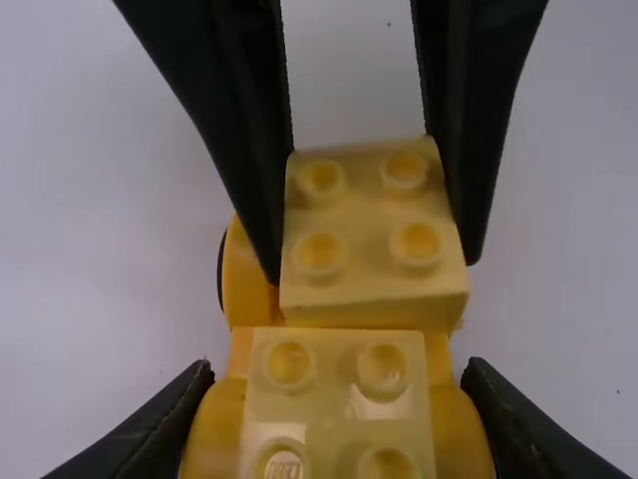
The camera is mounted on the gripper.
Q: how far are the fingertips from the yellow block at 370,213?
4.6 centimetres.

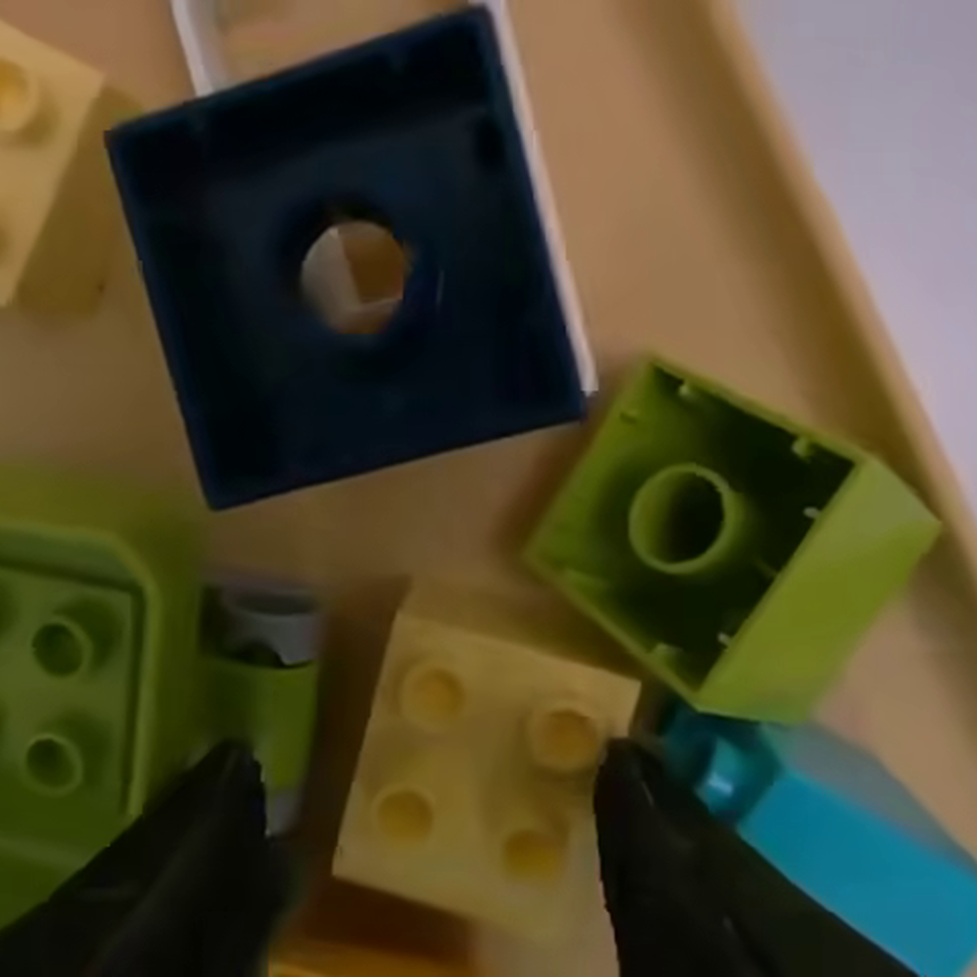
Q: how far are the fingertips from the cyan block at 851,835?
4.8 centimetres.

